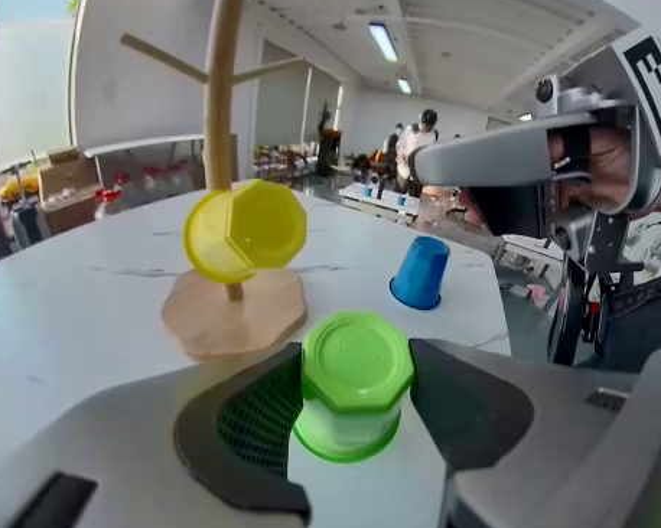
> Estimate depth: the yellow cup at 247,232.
0.107 meters
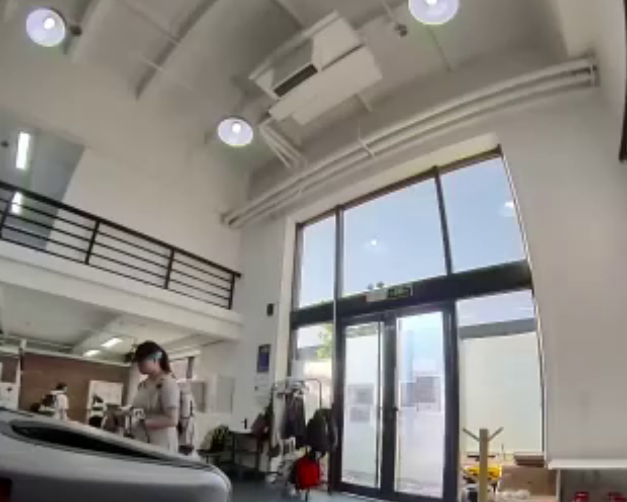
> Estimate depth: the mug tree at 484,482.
0.469 meters
